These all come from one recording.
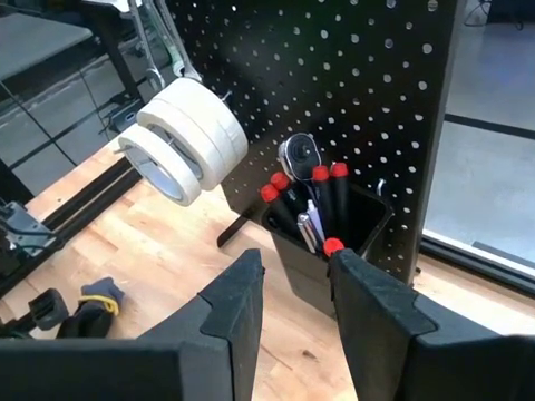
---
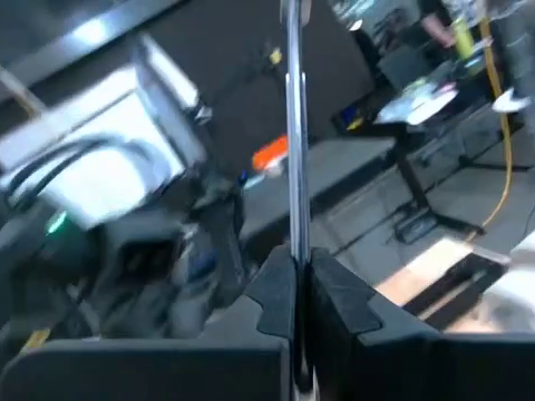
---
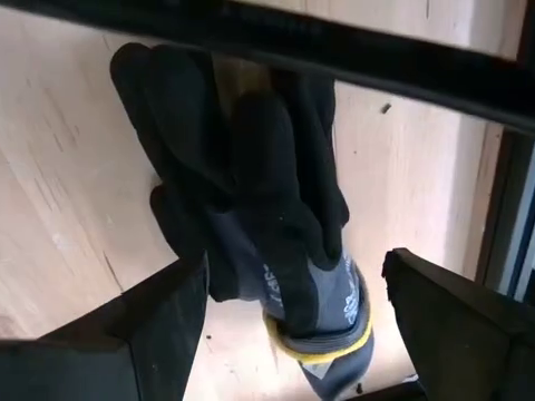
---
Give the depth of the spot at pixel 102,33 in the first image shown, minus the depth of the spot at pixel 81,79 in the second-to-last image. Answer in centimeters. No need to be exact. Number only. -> -37
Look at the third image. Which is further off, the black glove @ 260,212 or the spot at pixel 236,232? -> spot at pixel 236,232
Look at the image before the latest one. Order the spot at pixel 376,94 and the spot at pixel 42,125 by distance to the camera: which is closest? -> spot at pixel 42,125
